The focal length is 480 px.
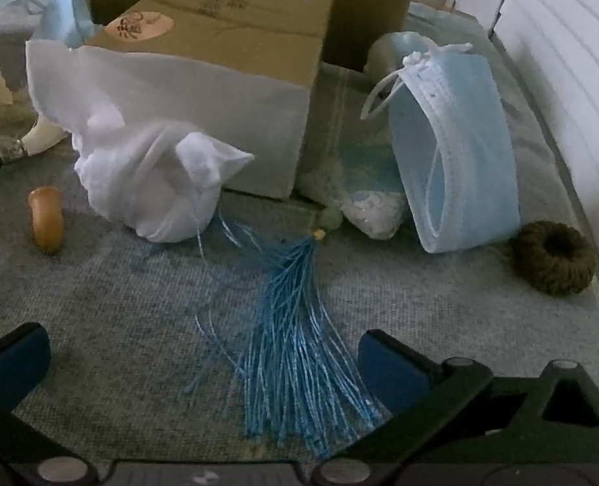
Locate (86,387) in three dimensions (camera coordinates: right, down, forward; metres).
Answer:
(-0.064, 0.046, 0.133)

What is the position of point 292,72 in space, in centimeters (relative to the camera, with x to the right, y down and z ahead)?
(-0.1, -6.4, 17.2)

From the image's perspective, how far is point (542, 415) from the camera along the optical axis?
7.4cm

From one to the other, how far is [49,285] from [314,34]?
153 millimetres

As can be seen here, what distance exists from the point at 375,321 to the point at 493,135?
0.093 metres

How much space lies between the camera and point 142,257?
6.78 inches

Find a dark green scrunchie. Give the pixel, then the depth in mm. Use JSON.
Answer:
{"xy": [553, 259], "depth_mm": 190}

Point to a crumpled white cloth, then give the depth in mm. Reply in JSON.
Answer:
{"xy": [151, 173], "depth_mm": 161}

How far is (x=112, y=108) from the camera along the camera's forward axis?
167 mm

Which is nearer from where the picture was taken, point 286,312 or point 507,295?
point 286,312

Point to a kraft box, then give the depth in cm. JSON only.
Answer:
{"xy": [222, 31], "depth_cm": 18.4}

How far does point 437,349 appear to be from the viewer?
16.6 centimetres

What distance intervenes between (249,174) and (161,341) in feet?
0.261

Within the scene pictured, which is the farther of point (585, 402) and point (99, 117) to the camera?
point (99, 117)

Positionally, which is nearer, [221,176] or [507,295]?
[221,176]

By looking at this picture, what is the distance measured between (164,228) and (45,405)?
0.076m

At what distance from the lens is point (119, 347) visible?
0.146m

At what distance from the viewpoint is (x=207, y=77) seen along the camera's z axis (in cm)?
16.8

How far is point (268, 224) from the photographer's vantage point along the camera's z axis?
195 mm

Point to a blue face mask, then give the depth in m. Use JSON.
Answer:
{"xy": [454, 147], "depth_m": 0.175}

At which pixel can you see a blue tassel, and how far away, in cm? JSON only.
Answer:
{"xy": [293, 346], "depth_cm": 15.7}

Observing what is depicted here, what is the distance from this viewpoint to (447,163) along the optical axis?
6.84 inches
